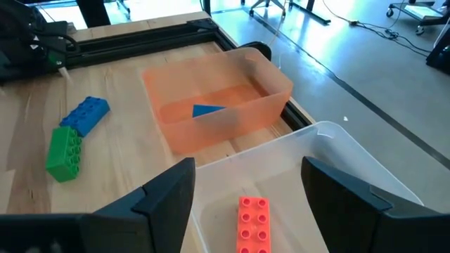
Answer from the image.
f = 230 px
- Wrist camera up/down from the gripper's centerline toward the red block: Down
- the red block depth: 9 inches
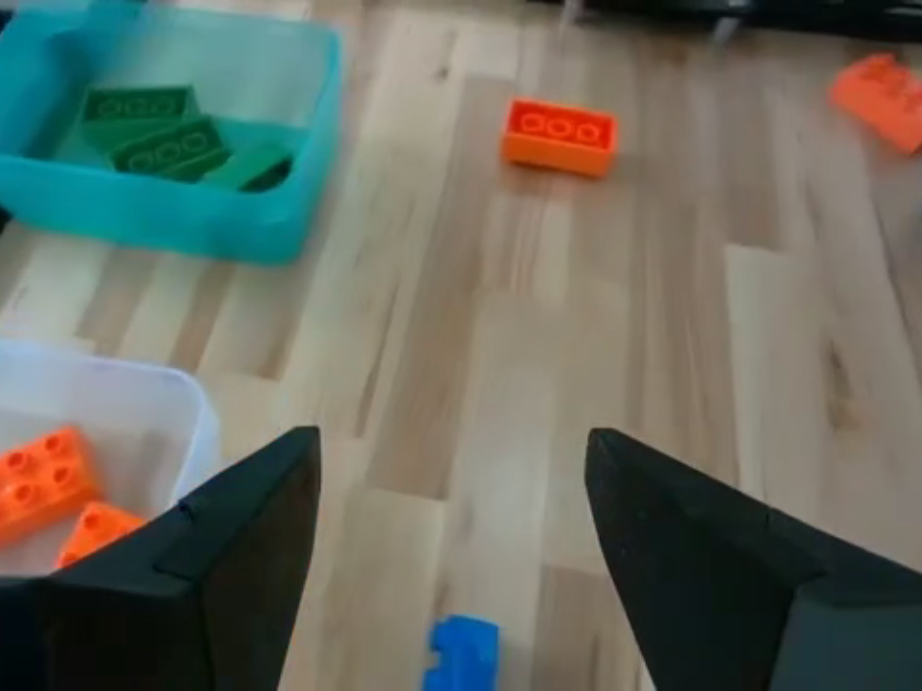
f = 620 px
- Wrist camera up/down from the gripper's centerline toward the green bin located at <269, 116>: Up
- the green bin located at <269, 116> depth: 15 inches
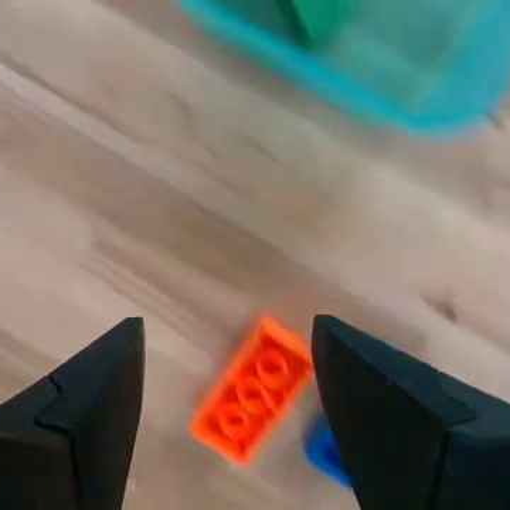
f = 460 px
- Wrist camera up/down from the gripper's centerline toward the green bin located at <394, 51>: Up
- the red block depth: 8 inches
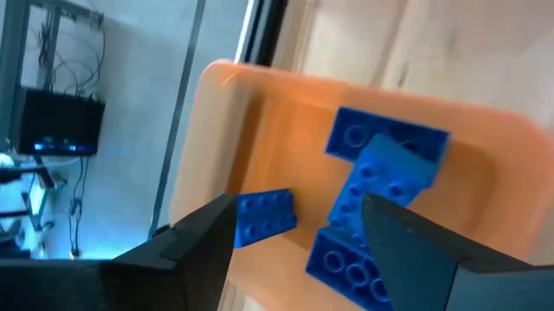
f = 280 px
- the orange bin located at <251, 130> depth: 9 inches
